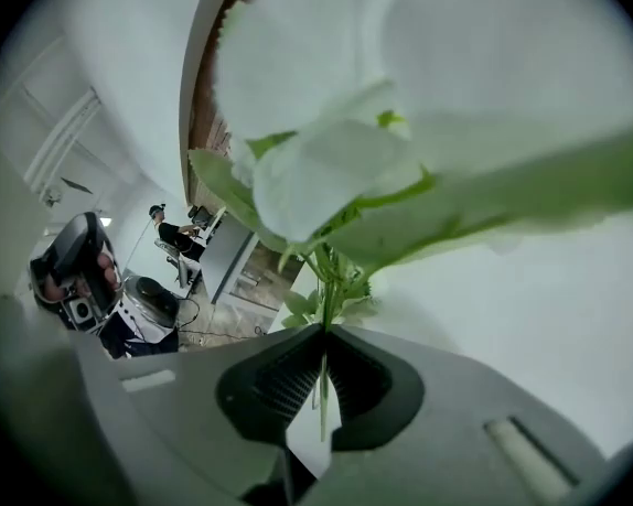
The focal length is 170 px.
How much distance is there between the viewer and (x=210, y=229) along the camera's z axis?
231.8 cm

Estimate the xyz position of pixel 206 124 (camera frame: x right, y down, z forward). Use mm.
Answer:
(-692, -775, 763)

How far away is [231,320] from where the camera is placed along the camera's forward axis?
7.378 feet

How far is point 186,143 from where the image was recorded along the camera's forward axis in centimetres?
96.2

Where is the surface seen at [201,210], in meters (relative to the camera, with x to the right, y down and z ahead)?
(-2.640, -0.941, 3.359)

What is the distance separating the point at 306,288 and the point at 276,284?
1712 mm

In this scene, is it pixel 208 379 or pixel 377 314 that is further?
pixel 377 314

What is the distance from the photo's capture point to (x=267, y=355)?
66mm

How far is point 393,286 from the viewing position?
21.3 cm

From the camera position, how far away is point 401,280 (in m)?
0.21

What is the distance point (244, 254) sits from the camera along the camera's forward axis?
86.6cm

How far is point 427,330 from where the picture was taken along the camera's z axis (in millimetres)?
166

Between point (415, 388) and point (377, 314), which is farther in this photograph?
point (377, 314)

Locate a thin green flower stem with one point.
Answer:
[323,389]

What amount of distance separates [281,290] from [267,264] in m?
0.59

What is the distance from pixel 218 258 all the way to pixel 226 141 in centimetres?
76.0

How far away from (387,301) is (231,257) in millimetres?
868
